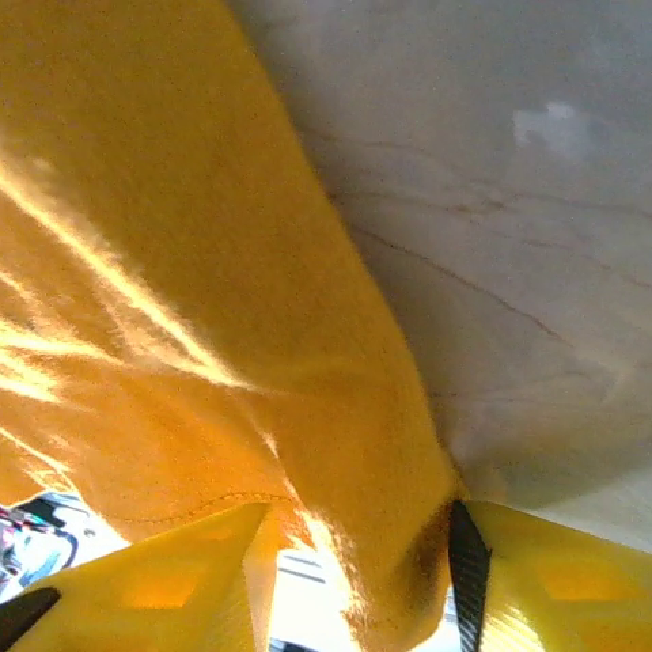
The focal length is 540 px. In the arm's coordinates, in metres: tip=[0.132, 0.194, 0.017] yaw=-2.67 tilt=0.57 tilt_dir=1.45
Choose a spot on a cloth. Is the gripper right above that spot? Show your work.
Cloth: at (389, 545)
Spot straight below the gripper: (363, 529)
Gap right in the image ≈ 0.006 m
Gap up in the image ≈ 0.007 m (measured parallel to the ground, though from here the point appears below the landing spot)
Image right, in the arm's axes = (cos(yaw), sin(yaw)) = (cos(-2.67), sin(-2.67)) = (-0.891, -0.454)
Image up, in the arm's axes = (-sin(yaw), cos(yaw)) = (0.454, -0.891)
Move = gap right · image right + gap up · image up = 0.006 · (-0.891, -0.454) + 0.007 · (0.454, -0.891) = (-0.002, -0.009) m
Target = tip + move = (0.132, 0.194) + (-0.002, -0.009) = (0.130, 0.185) m
Distance to move = √((-0.002)² + (-0.009)²) = 0.009 m
Lined up (within 0.02 m)? 0.009 < 0.02, so yes
